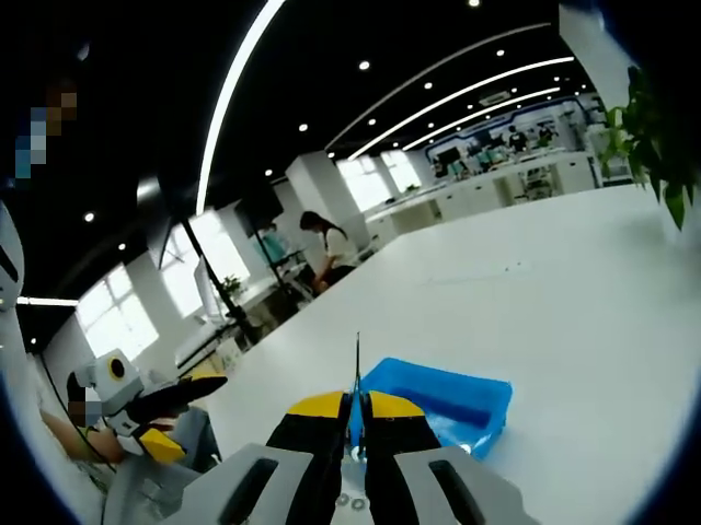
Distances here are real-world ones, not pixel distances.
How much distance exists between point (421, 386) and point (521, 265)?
34.2 cm

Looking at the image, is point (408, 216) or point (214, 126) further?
point (408, 216)

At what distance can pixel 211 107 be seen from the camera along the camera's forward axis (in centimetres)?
157.4

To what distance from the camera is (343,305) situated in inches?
26.66

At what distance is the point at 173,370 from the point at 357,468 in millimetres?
4498

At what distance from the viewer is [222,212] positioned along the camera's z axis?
154.65 inches

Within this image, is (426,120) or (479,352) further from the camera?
(426,120)

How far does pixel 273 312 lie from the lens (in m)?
2.76

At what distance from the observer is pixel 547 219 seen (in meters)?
0.49

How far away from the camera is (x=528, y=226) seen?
1.714ft

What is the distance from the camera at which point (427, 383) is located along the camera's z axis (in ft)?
0.76

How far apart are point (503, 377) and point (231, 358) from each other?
0.66 m

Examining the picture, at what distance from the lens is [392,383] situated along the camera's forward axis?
27.5 centimetres

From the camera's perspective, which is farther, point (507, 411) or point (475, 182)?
point (475, 182)

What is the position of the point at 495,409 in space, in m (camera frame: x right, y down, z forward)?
(0.117, 0.107, 0.143)

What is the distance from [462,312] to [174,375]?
4605 millimetres

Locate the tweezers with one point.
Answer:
(357, 378)

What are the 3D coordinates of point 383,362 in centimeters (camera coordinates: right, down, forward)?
(3.7, 10.3, 27.5)
